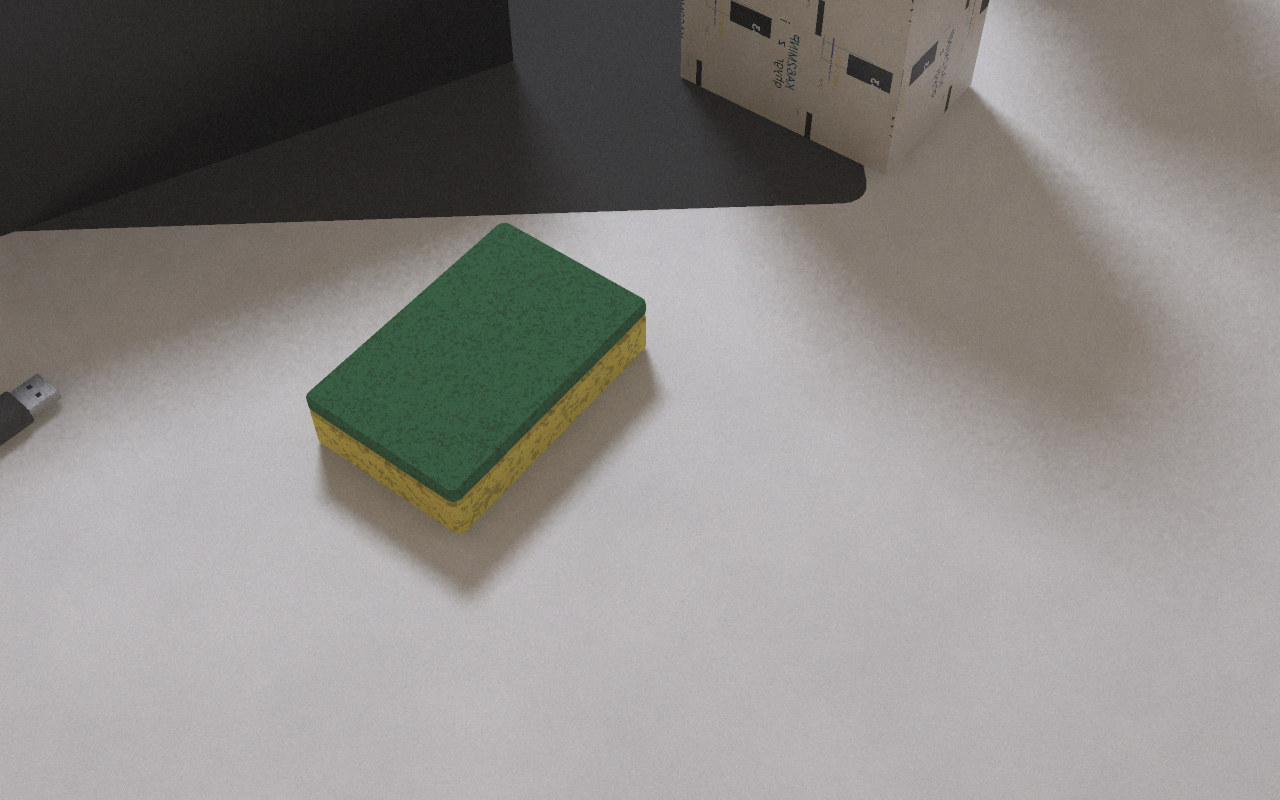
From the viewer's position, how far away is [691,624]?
1.511ft

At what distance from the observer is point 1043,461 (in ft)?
1.634

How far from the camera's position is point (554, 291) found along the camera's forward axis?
513mm

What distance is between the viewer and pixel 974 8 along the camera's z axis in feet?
1.877

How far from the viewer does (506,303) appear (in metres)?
0.510

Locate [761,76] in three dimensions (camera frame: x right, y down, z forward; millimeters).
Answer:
(48, -129, 589)

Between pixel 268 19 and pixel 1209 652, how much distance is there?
0.397 m

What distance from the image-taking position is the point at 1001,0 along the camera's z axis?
651 millimetres

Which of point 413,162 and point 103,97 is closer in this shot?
point 103,97

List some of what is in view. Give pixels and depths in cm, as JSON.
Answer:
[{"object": "sponge", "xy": [479, 375], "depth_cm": 49.0}]

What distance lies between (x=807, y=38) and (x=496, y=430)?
0.201 metres

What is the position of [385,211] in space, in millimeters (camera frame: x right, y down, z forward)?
(-99, -73, 573)

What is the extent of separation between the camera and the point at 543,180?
1.912ft

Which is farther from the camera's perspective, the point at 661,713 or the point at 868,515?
the point at 868,515

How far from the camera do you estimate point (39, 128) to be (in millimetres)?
541

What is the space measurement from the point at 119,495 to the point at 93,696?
0.074 metres

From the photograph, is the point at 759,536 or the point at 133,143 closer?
the point at 759,536

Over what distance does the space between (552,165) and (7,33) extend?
0.202 metres
